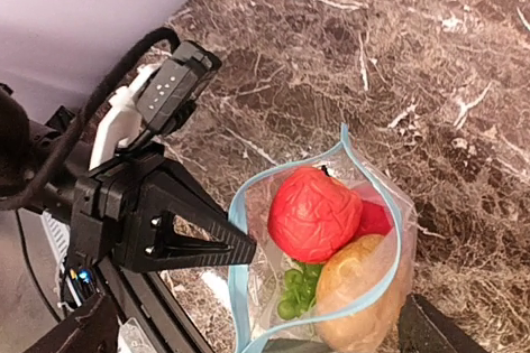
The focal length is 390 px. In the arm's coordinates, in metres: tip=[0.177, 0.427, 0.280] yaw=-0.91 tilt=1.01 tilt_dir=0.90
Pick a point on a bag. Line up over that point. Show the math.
Bag: at (310, 336)
Where the gripper would land: (342, 318)
Error right in the picture: about -0.020 m
Error up in the picture: about -0.011 m
Picture right, in the arm's axes = (cos(yaw), sin(yaw)) = (cos(-0.91), sin(-0.91)) = (0.614, -0.790)
Picture up, in the arm's axes = (-sin(yaw), cos(yaw)) = (0.790, 0.614)
Move = error right * picture right + error up * picture up = -0.020 * (0.614, -0.790) + (-0.011) * (0.790, 0.614) = (-0.021, 0.009) m
Target = tip + move = (0.177, 0.427) + (-0.021, 0.009) = (0.156, 0.436) m
Length of the move = sqrt((-0.021)^2 + 0.009^2) = 0.023 m
Lined up before the move (within 0.02 m)? 0.023 >= 0.02, so no
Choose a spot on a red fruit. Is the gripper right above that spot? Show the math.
Red fruit: at (316, 213)
Where the gripper would land: (342, 318)
Error right in the picture: about -0.012 m
Error up in the picture: about 0.066 m
Picture right, in the arm's axes = (cos(yaw), sin(yaw)) = (cos(-0.91), sin(-0.91)) = (0.614, -0.790)
Picture up, in the arm's axes = (-sin(yaw), cos(yaw)) = (0.790, 0.614)
Move = error right * picture right + error up * picture up = -0.012 * (0.614, -0.790) + 0.066 * (0.790, 0.614) = (0.045, 0.050) m
Target = tip + move = (0.177, 0.427) + (0.045, 0.050) = (0.222, 0.477) m
Length of the move = sqrt(0.045^2 + 0.050^2) = 0.067 m
Lined up (within 0.02 m)? 0.067 >= 0.02, so no
